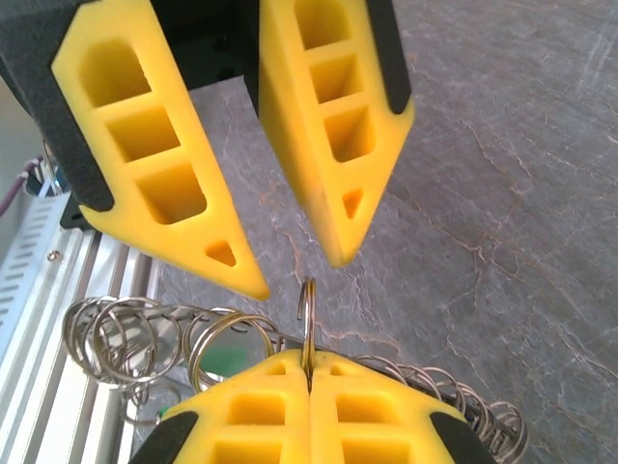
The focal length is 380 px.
Euclidean distance point (576, 35) to point (491, 413) (millimetres)	431
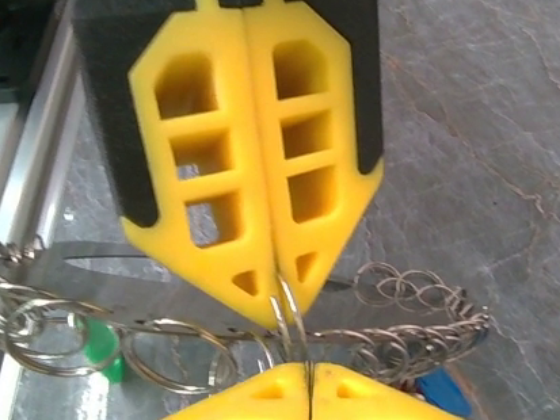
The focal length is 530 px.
Euclidean distance point (492, 396) to point (454, 218) (millimetres)	86
